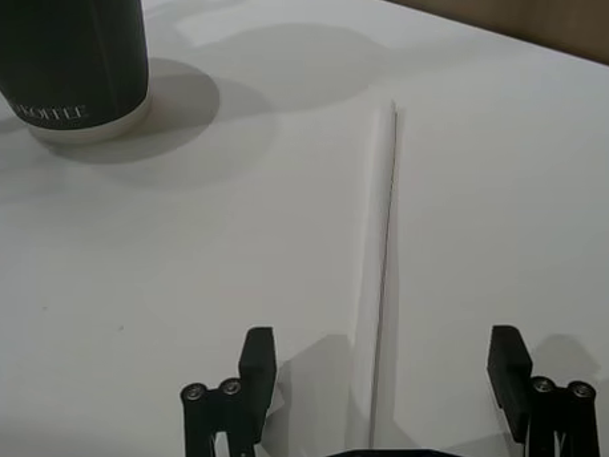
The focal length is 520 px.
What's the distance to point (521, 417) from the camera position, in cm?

Maybe 14.0 centimetres.

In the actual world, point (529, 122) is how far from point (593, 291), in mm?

They're about 114 millimetres apart.

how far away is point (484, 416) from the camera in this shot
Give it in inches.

Roughly 6.8 inches from the viewpoint.

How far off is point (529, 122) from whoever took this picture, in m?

The camera is 0.282 metres from point (529, 122).

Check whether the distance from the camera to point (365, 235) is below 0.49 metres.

yes

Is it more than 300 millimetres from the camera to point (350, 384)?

no

